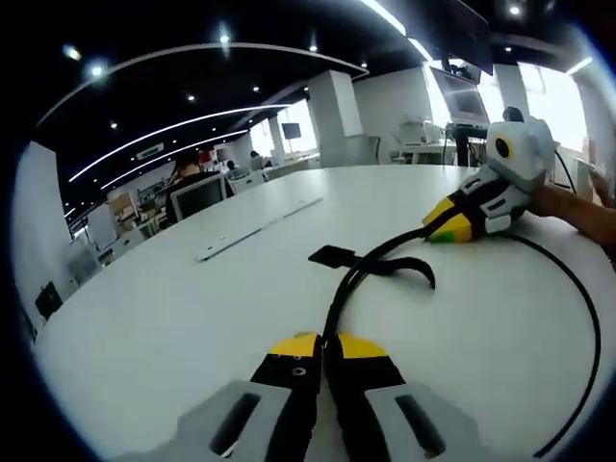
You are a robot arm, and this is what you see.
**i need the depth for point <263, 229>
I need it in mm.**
354

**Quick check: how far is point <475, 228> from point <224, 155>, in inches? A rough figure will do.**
241

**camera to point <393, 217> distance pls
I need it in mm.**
291

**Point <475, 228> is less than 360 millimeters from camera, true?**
yep

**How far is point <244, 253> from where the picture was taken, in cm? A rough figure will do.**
28

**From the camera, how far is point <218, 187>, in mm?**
1305

